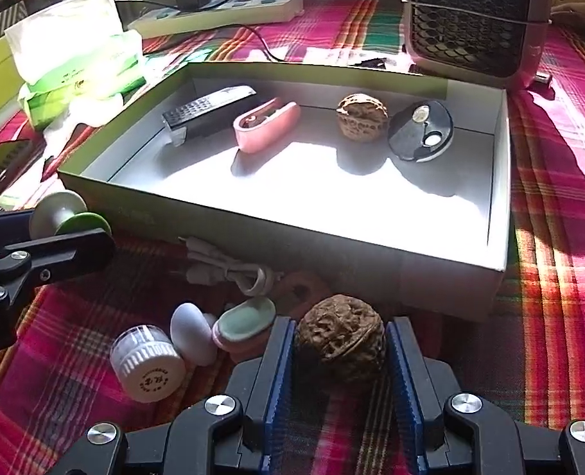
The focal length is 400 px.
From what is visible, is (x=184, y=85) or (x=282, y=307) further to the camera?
(x=184, y=85)

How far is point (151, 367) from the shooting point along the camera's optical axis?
0.13 meters

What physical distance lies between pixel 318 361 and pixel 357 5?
0.51m

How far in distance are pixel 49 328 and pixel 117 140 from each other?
0.13 meters

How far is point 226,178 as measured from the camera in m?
0.23

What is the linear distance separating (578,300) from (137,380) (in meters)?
0.19

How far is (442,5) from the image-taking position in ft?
0.80

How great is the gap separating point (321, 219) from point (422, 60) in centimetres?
18.5

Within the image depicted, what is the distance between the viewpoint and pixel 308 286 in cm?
15.1

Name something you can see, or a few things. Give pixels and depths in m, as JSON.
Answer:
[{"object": "pink case", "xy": [244, 329], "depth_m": 0.141}, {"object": "spool", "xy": [68, 214], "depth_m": 0.165}, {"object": "brown walnut", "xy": [341, 340], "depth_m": 0.105}]

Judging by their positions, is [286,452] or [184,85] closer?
[286,452]

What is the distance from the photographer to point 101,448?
0.213 ft

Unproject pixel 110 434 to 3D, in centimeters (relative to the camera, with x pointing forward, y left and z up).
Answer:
(6.9, 3.9, -4.1)

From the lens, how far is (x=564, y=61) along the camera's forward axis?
0.32m

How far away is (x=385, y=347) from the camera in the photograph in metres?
0.11

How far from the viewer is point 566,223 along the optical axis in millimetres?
174

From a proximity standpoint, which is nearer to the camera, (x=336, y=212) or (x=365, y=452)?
(x=365, y=452)

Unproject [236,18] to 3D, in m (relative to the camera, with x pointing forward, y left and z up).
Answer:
(0.447, 0.078, 0.277)
